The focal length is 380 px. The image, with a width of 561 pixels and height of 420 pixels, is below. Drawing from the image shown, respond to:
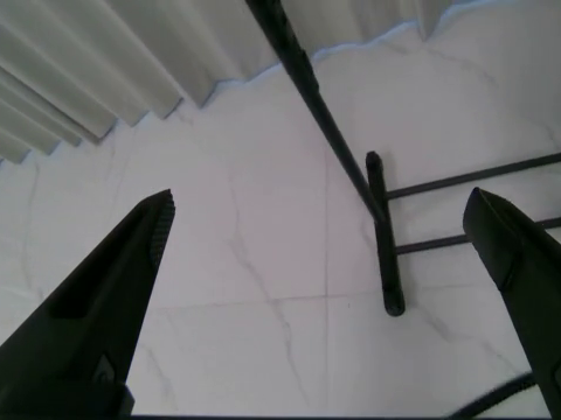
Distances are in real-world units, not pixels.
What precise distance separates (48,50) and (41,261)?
2.408 feet

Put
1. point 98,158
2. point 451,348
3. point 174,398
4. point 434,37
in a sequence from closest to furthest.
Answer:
point 451,348
point 174,398
point 434,37
point 98,158

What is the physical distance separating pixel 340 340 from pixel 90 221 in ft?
3.340

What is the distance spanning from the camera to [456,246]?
798 millimetres

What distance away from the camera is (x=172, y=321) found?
1033 millimetres

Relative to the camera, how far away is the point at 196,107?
4.599 feet

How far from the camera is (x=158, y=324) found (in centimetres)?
104.6

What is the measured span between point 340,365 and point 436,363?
191 millimetres

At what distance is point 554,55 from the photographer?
0.907 m

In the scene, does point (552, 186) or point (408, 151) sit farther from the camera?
point (408, 151)

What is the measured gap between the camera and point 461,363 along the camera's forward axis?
2.300 ft

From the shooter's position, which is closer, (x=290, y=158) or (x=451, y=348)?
(x=451, y=348)

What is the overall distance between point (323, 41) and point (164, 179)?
70.6 centimetres

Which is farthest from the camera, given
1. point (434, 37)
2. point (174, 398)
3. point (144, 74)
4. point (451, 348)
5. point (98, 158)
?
point (98, 158)

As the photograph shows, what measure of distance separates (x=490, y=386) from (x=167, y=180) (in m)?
1.074

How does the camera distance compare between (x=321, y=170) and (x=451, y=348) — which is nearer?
(x=451, y=348)

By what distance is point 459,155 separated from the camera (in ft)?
2.931

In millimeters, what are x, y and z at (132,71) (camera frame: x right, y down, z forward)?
(-504, -473, 1305)

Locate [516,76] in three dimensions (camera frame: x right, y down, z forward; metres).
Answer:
(0.584, -0.332, 0.926)

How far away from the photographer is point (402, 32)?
1.161 meters

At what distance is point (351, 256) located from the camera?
0.895 metres

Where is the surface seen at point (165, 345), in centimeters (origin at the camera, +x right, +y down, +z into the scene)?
(-30.3, 36.0, 100.7)

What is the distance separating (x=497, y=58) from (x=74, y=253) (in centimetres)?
144.3
